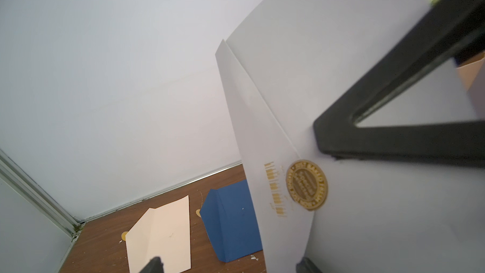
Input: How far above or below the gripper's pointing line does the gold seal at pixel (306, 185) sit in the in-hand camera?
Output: 40 mm up
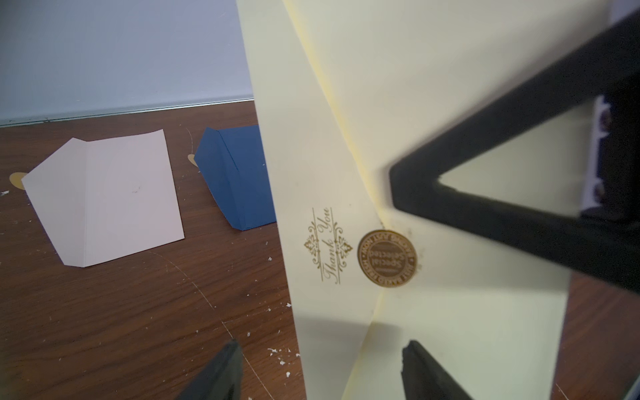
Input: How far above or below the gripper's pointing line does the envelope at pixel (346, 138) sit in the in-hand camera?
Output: 74 mm up
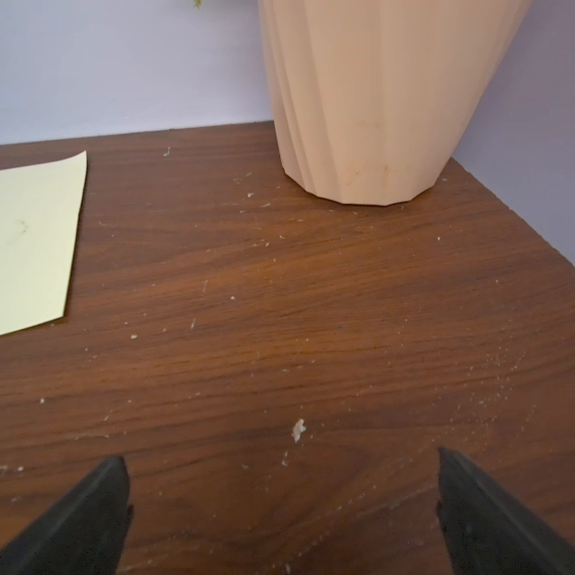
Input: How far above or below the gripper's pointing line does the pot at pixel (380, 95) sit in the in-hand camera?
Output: 101 mm up
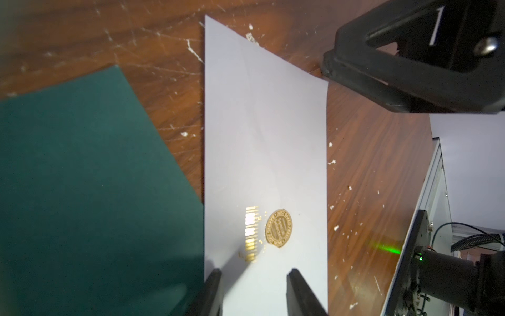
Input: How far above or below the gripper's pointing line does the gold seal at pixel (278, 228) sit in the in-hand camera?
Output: 2 mm up
